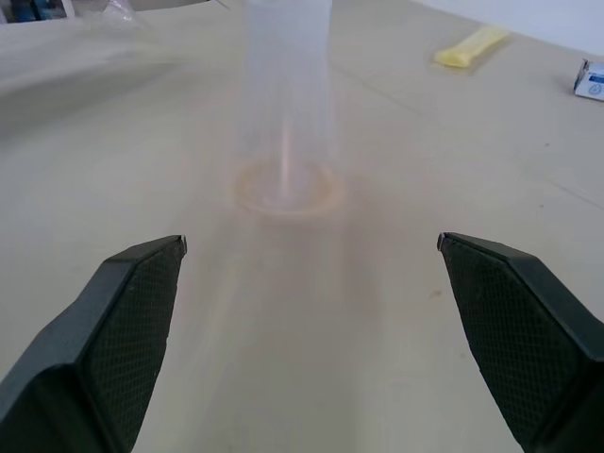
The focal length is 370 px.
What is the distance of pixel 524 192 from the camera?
11.41 inches

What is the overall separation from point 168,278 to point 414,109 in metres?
0.364

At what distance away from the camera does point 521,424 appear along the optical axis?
68 millimetres

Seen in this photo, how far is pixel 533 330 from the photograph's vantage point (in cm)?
6.5

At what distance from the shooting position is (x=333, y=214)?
10.10 inches

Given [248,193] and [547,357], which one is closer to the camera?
[547,357]

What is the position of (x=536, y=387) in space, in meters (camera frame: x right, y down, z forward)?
(0.042, 0.028, 0.064)

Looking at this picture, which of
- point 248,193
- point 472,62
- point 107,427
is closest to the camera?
point 107,427

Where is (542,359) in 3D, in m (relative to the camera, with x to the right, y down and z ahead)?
(0.042, 0.023, 0.063)

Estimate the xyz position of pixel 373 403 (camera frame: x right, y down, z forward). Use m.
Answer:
(0.033, 0.077, 0.160)

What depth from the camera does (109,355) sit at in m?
0.061

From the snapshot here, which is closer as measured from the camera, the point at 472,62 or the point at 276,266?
the point at 276,266

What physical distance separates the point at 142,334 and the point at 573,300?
0.258ft

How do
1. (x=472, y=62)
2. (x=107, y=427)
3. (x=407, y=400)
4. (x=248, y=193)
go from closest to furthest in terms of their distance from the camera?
(x=107, y=427), (x=407, y=400), (x=248, y=193), (x=472, y=62)

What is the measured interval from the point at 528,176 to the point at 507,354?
0.948ft

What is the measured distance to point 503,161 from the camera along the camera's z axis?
12.75 inches

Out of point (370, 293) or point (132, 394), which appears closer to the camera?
point (132, 394)

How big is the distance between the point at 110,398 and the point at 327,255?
0.568ft

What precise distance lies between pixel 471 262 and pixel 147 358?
0.073 meters

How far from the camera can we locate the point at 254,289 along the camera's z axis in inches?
8.06

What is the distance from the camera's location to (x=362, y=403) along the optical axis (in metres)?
0.160

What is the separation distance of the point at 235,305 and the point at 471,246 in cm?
13.6

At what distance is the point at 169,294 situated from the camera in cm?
8.9
